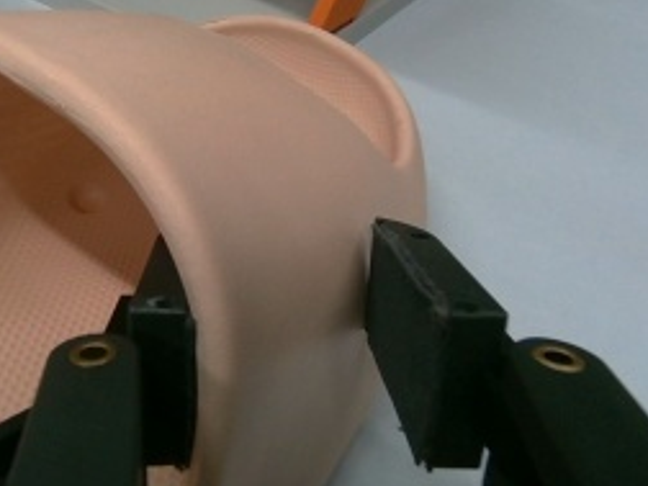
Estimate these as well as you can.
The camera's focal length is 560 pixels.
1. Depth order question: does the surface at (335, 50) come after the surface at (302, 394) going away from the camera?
yes
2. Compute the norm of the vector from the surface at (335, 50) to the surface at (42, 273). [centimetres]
11
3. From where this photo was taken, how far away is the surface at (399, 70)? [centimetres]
25
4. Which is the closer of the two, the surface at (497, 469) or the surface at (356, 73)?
surface at (497, 469)
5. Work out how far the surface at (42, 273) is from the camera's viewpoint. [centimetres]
12
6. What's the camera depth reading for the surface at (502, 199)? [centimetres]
20
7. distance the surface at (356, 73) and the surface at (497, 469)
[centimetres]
14
